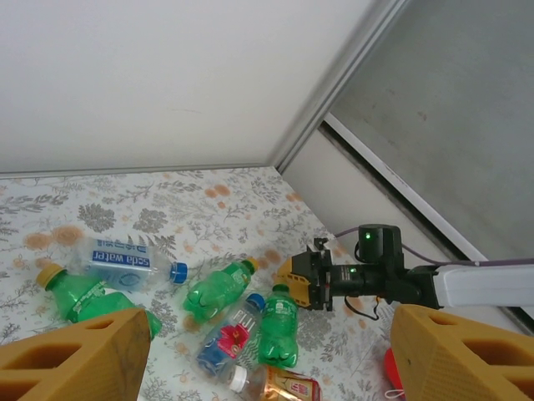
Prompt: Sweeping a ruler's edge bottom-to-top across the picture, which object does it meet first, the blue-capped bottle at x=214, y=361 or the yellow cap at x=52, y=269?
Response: The blue-capped bottle.

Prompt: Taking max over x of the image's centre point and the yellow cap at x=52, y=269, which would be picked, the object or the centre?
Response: The centre.

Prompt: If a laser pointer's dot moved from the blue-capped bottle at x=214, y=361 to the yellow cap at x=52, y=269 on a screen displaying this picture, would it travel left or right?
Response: Left.

